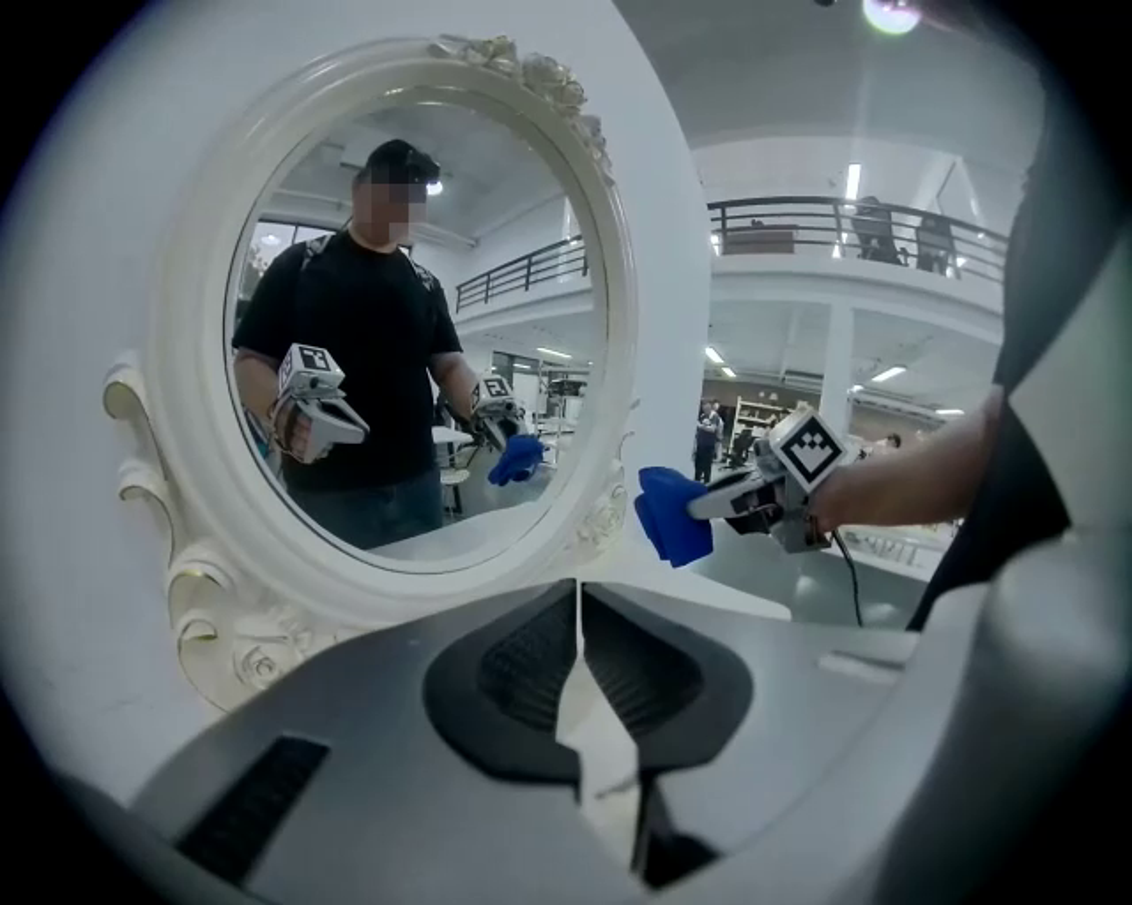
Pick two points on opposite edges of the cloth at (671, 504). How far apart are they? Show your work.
Actual span ≈ 13.1 cm
Endpoints: (667, 468), (678, 567)
Span in pixels = √((678 - 667)² + (567 - 468)²) = 100 px
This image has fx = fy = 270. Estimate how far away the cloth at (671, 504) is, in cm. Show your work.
Depth = focal length × actual span / span in pixels = 270 × 13.1 / 100 = 35.4 cm
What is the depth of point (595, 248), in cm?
36.7
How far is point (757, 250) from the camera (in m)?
2.189
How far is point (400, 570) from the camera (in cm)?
24.0
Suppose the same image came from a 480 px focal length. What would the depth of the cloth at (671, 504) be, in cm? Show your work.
Depth = focal length × actual span / span in pixels = 480 × 13.1 / 100 = 62.9 cm
